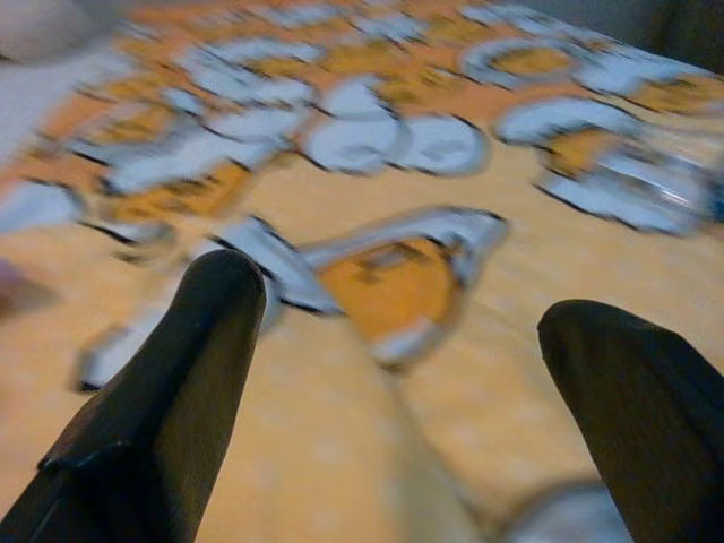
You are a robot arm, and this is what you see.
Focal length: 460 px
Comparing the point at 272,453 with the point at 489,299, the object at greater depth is the point at 489,299.
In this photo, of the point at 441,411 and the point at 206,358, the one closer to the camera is the point at 206,358.
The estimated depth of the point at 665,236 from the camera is 33.2 cm.
